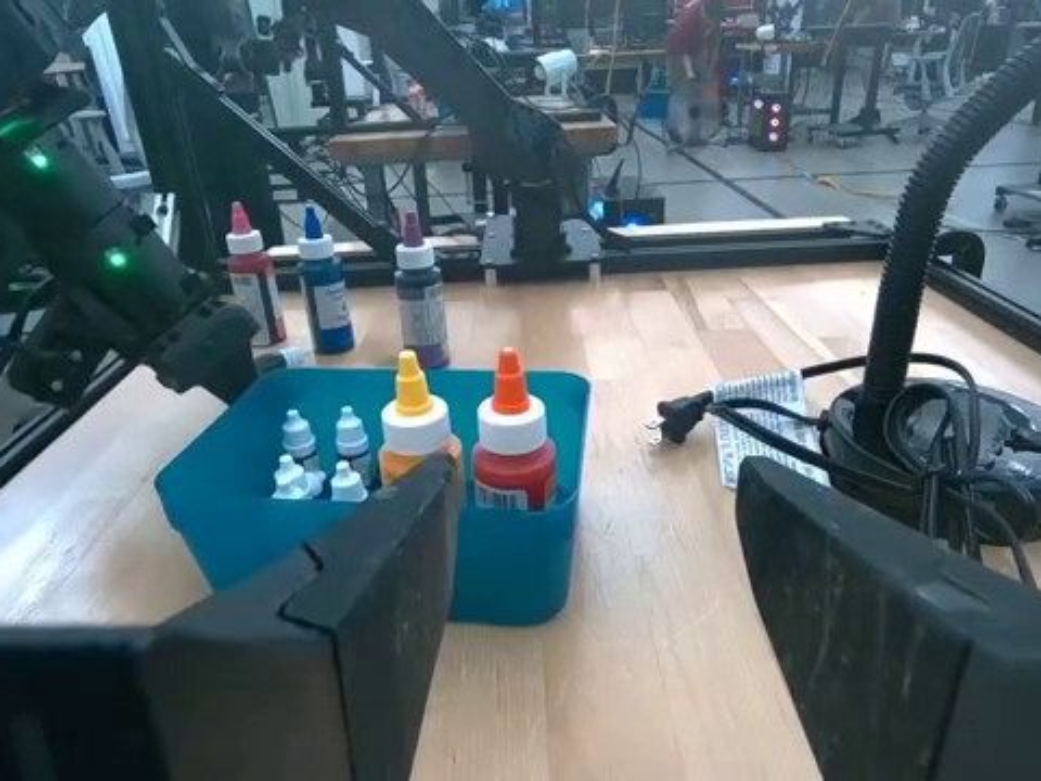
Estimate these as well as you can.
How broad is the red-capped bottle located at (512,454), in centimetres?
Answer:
Roughly 2.5 centimetres
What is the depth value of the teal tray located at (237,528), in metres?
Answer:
Roughly 0.284 metres
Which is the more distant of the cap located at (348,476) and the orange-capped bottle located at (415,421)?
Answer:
The cap
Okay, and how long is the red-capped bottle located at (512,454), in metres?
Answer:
Roughly 0.062 metres
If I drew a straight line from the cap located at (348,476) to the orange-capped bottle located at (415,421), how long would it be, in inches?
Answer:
Roughly 3.7 inches
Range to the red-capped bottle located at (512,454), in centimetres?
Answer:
Roughly 27.1 centimetres
